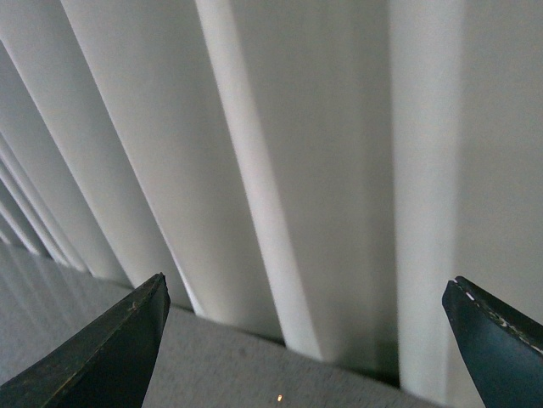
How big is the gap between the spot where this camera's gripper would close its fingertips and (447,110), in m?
0.144

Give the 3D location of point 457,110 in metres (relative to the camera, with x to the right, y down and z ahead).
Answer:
(0.103, -0.054, 0.185)

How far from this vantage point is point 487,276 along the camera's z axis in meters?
0.241

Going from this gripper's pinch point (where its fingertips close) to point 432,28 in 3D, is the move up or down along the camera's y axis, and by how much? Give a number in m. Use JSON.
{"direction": "up", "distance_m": 0.112}

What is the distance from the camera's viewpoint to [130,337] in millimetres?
79

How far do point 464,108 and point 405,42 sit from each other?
4.9 cm

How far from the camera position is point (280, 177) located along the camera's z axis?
281 mm

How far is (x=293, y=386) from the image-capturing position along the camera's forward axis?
0.372 metres

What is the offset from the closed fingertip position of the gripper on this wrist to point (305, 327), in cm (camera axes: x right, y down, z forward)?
(2.8, 10.6, 26.2)

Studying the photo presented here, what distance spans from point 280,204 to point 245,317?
0.256 meters

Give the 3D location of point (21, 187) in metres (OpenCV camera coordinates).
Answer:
(-0.440, -0.036, 0.589)

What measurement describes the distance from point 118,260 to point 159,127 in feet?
1.124

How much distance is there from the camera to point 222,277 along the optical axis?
1.477 ft

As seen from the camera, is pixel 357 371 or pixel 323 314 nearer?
pixel 323 314

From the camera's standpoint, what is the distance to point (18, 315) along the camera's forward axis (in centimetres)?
60.7

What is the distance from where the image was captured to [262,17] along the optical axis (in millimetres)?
232

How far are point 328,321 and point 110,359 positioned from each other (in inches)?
12.60

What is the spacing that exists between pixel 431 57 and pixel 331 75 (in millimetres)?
91

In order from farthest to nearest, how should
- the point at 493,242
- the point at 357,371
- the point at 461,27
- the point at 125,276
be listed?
1. the point at 125,276
2. the point at 357,371
3. the point at 493,242
4. the point at 461,27

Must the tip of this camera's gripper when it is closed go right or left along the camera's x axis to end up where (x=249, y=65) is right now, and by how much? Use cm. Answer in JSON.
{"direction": "left", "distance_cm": 2.4}

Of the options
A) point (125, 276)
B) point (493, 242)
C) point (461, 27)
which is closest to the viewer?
point (461, 27)

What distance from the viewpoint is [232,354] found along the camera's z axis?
0.431m

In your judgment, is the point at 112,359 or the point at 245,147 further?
the point at 245,147

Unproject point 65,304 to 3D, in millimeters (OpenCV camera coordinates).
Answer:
(-372, 174, 604)

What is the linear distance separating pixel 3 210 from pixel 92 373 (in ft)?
2.820

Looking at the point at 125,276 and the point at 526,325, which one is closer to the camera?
the point at 526,325

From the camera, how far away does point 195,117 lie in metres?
0.328
